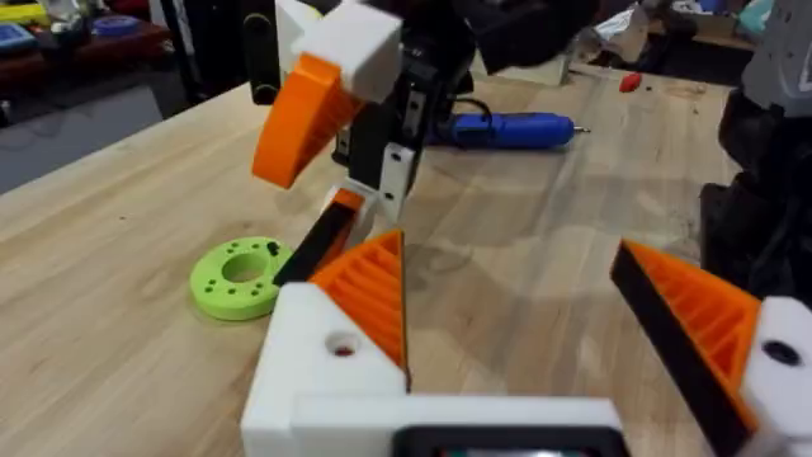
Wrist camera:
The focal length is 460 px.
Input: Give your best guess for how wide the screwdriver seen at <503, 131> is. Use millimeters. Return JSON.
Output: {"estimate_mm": 44}
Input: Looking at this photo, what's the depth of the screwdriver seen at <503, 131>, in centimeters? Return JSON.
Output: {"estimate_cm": 59.5}
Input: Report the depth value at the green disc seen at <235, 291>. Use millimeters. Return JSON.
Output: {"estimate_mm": 381}
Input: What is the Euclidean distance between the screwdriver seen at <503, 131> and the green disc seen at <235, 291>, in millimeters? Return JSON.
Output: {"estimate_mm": 387}
